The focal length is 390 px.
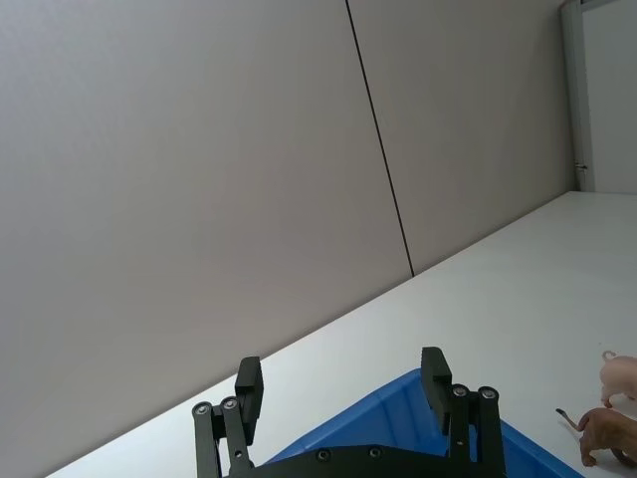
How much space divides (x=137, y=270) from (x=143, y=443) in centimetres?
19.6

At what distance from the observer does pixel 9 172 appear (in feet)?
1.291

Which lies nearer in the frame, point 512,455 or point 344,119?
point 512,455

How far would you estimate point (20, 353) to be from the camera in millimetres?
411

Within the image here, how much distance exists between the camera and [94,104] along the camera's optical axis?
0.420 meters

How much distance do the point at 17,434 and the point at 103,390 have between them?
0.087 m

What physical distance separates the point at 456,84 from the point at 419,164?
14.8cm

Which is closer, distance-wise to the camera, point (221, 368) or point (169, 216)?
point (169, 216)

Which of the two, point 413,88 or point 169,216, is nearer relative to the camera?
point 169,216

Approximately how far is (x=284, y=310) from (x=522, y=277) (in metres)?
0.344

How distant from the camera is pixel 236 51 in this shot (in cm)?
48.1

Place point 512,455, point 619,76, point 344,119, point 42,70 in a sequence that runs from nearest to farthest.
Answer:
1. point 512,455
2. point 42,70
3. point 344,119
4. point 619,76

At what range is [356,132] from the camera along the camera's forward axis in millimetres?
571

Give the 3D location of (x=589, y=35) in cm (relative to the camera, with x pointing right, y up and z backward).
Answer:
(47.6, 34.9, -68.6)

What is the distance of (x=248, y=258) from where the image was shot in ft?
1.705

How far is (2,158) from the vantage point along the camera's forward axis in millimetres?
390

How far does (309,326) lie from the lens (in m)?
0.577

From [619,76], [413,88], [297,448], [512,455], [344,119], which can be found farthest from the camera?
[619,76]

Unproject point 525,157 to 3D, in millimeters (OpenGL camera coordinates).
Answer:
(388, 142, -738)

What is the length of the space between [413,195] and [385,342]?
0.247 m

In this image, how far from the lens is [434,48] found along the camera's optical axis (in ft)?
1.998

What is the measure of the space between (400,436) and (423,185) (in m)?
0.409

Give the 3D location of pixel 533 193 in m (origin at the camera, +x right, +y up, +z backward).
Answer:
(0.420, 0.077, -0.766)
